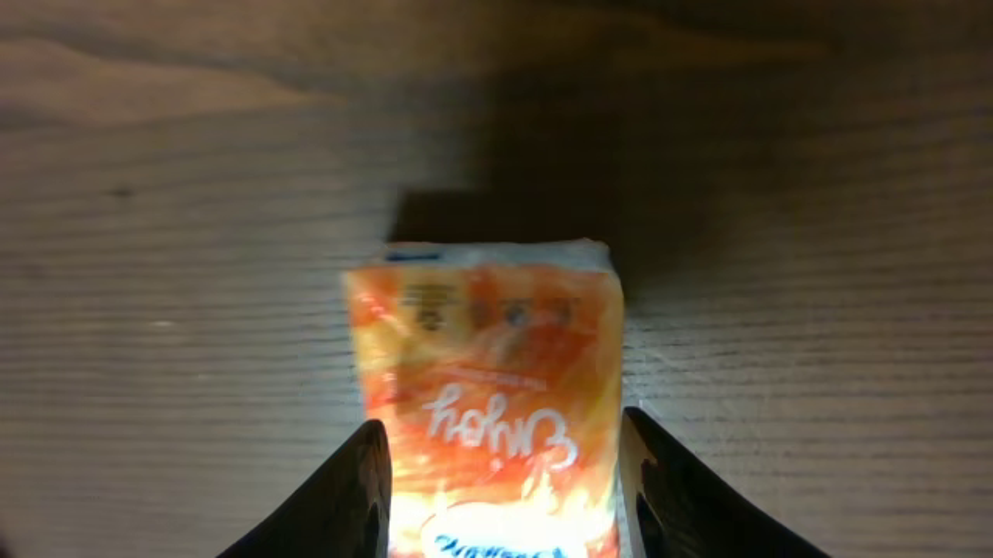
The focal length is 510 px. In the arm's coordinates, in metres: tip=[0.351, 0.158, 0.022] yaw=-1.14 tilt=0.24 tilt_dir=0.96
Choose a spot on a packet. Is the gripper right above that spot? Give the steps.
Packet: at (494, 357)
Spot straight below the gripper: (492, 454)
Error right in the image: about 0.001 m
Error up in the image: about 0.021 m
Image right, in the arm's axes = (cos(yaw), sin(yaw)) = (cos(-1.14), sin(-1.14)) = (0.418, -0.909)
Image up, in the arm's axes = (-sin(yaw), cos(yaw)) = (0.909, 0.418)
Move = error right * image right + error up * image up = 0.001 * (0.418, -0.909) + 0.021 * (0.909, 0.418) = (0.020, 0.008) m
New position = tip + move = (0.351, 0.158) + (0.020, 0.008) = (0.371, 0.166) m
Length of the move = sqrt(0.020^2 + 0.008^2) = 0.022 m
Lined up (within 0.02 m)? 0.022 >= 0.02, so no
